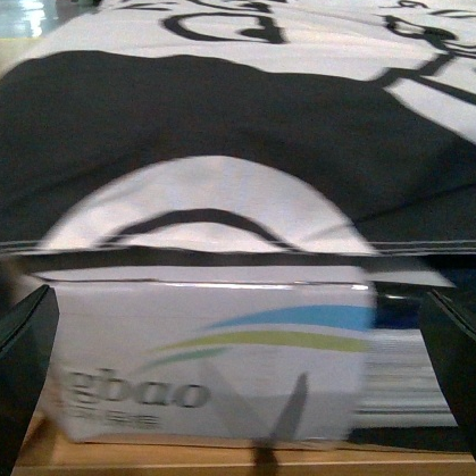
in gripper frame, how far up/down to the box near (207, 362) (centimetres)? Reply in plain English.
In the gripper's own frame, the vertical correction needed to align with the box near (207, 362) is 9.0 cm down.
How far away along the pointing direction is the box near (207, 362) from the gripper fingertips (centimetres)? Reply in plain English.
Along the tool axis, the box near (207, 362) sits beyond the tool tip by 6.2 cm.
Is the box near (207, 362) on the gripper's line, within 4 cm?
no
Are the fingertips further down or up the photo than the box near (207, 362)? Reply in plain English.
In the photo, the fingertips appear further up.
